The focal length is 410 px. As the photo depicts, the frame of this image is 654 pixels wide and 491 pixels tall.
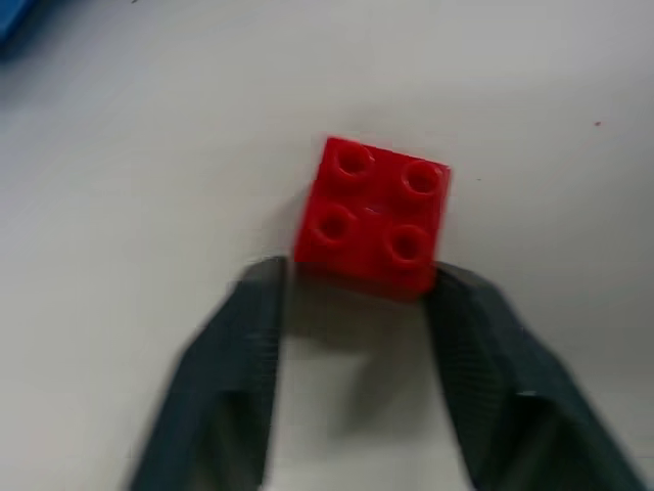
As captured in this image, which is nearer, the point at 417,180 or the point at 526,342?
the point at 526,342

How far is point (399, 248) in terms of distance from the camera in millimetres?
92

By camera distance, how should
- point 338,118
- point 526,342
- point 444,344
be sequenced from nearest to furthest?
point 526,342 < point 444,344 < point 338,118

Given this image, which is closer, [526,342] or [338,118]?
[526,342]

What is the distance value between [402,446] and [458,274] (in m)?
0.040

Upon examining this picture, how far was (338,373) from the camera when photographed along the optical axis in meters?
0.097

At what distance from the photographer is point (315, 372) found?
0.097 m

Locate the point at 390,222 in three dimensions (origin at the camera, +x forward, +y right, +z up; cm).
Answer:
(9.3, 1.5, 0.6)

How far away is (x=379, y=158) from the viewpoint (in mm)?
95

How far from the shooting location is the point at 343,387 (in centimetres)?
9.6

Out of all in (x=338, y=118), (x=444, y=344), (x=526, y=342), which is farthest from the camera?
(x=338, y=118)

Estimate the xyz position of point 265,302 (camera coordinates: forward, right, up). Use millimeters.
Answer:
(79, -12, -11)

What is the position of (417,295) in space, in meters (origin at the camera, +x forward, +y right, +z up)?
(0.094, 0.021, -0.011)

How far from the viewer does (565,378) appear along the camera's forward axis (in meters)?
0.065

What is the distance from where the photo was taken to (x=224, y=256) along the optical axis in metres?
0.105

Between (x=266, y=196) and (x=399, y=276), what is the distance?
0.042 metres

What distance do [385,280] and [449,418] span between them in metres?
0.034

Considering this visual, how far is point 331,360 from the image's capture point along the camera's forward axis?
0.320 feet

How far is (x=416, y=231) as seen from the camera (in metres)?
0.090

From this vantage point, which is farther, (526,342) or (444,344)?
(444,344)

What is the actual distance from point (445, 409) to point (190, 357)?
2.29 inches

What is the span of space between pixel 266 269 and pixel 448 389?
0.158 feet
